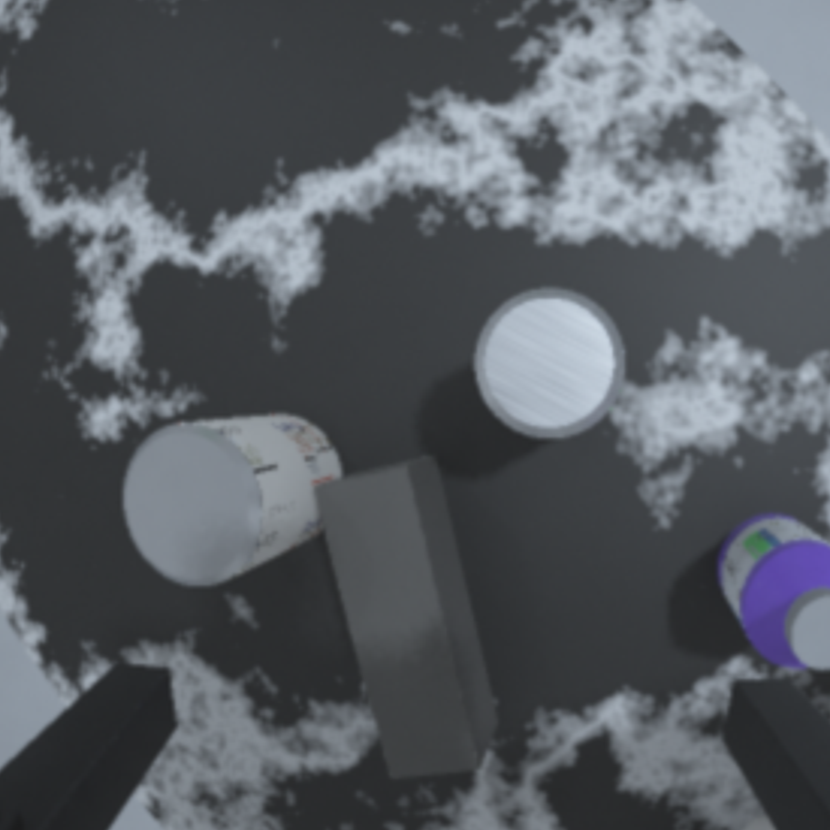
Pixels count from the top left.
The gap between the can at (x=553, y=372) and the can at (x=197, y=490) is 0.107m.
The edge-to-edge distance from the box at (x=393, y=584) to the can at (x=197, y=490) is 0.005m.
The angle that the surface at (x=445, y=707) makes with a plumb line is 89 deg.
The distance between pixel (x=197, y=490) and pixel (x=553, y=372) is 0.164m.
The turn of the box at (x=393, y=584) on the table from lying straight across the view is 76 deg.
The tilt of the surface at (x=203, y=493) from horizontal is 0 deg.
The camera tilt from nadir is 15 deg.
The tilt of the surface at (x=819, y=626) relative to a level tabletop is 0 deg.
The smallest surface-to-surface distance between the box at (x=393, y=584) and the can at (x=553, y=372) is 0.057m.
